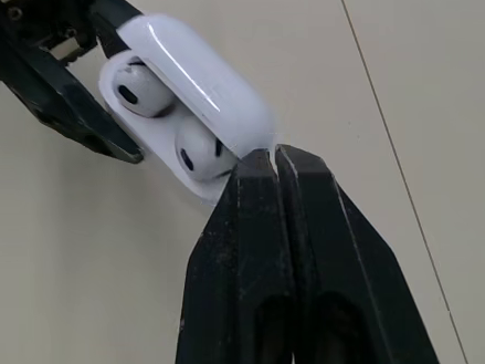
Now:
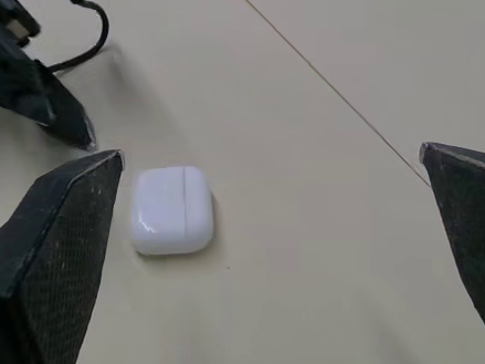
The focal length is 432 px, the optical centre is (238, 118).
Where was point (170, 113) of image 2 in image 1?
hidden
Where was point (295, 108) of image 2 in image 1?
[339, 159]
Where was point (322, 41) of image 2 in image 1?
[408, 63]
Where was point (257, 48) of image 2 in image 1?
[328, 56]
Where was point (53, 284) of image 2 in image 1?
on the gripper
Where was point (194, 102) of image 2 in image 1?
hidden
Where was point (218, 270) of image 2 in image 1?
hidden
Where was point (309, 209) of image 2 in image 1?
hidden
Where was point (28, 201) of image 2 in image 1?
on the gripper
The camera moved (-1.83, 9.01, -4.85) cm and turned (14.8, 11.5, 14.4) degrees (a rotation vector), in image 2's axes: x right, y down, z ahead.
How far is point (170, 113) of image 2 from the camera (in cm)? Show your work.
Match in image 1: hidden, so can't triangulate
Depth by eye ≈ 29.5 cm
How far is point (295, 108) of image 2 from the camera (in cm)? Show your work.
Match in image 1: (339, 159)
Lens distortion: small
With the camera's turn undone = (339, 159) rotated by (-14.8, -11.5, -14.4) degrees = (275, 256)
Parallax in y = 256 - 108 = 148 px
Pixels from centre = 256 - 118 = 138 px
Depth = (focal length * move down - pixels from centre * move ahead) / parallax = (432 * 9.01 - 138 * (-4.85)) / 148 = (3892.32 - (-669.3)) / 148 = 4561.62 / 148 = 30.8 cm
